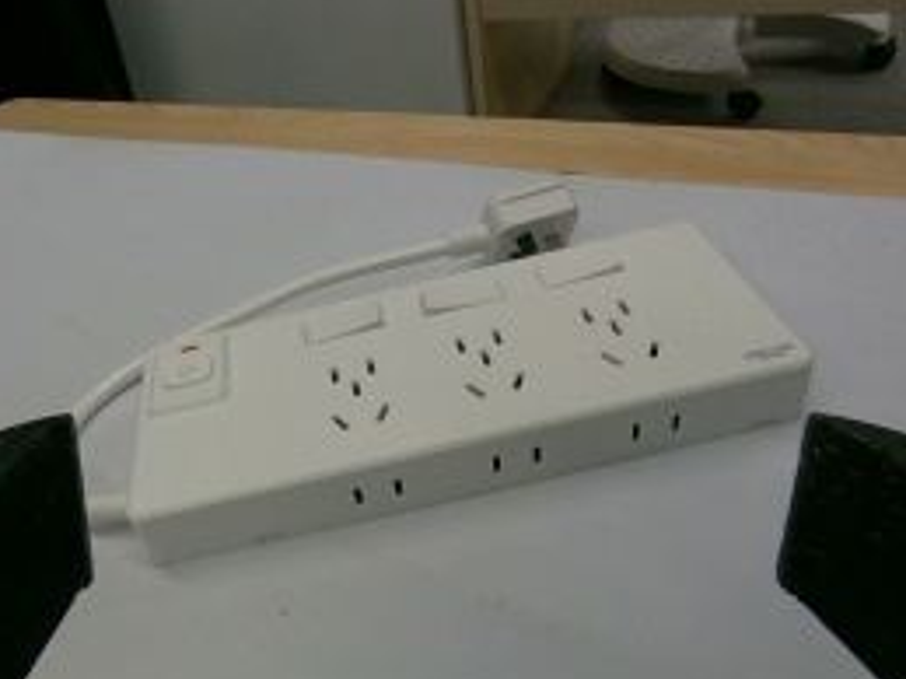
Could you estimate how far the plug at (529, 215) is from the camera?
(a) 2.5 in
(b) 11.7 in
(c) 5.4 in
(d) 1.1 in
(b)
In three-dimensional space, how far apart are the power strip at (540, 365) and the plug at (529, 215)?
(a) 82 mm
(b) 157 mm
(a)
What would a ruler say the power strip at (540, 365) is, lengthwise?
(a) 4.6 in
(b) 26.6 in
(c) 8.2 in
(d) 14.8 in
(c)
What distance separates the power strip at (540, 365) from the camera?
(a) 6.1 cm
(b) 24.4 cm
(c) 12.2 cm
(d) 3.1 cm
(b)
